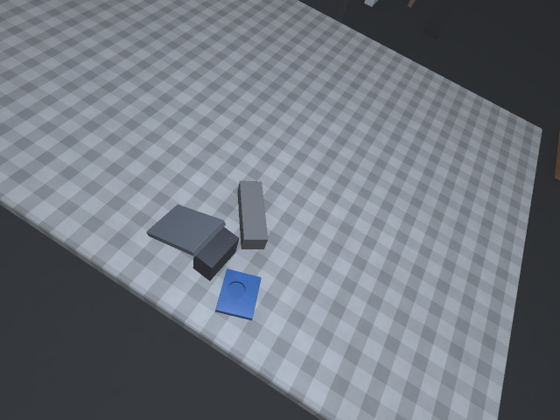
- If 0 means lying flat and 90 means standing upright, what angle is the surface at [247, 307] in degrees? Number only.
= 0
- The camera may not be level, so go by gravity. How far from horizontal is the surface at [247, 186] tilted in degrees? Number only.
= 0
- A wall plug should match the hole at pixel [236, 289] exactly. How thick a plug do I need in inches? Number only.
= 1.1
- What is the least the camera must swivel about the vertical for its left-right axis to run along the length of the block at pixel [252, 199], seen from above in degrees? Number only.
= 83
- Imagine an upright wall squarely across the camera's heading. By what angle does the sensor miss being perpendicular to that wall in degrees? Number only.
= 35
